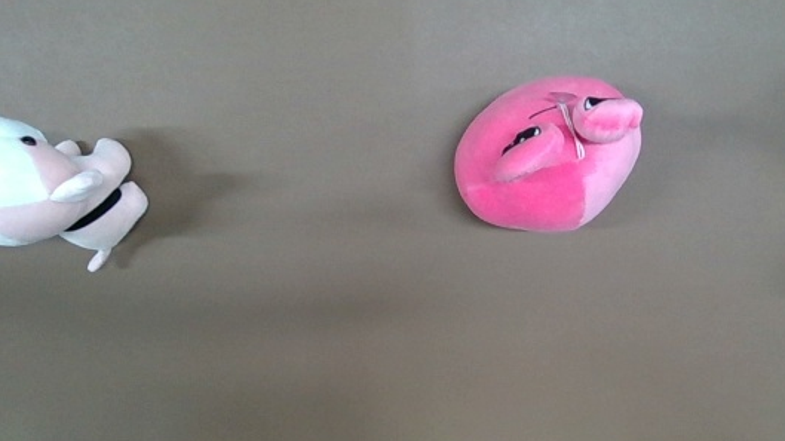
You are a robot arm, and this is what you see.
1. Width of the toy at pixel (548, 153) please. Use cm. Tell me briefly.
Best guess: 18.0 centimetres.
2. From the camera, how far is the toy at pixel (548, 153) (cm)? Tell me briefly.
About 48.5 centimetres.
